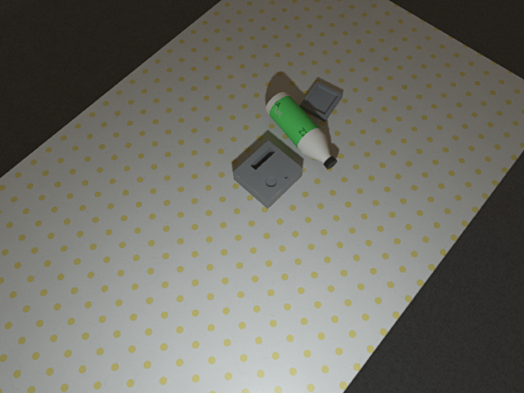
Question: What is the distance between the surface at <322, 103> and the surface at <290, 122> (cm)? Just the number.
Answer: 13.5

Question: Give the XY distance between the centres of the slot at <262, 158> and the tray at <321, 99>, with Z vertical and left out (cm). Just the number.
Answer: 23.0

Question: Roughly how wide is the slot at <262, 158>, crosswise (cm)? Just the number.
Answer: 1.8

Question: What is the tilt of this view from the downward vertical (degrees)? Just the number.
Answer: 25

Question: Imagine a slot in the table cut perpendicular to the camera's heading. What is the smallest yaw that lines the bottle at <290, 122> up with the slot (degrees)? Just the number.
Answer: 54

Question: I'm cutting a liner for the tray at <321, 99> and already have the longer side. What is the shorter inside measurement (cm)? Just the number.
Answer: 5.8

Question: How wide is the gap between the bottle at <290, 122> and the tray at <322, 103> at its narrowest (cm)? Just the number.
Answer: 1.9

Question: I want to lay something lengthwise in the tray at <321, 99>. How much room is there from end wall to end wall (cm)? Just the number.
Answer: 7.0

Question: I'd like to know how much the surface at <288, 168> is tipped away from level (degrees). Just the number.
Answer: 0

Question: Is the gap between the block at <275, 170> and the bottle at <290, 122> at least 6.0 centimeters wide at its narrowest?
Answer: No.

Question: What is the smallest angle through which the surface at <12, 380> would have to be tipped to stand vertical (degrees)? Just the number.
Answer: 90

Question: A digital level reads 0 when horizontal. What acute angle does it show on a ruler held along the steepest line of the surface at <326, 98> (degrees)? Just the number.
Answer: 0

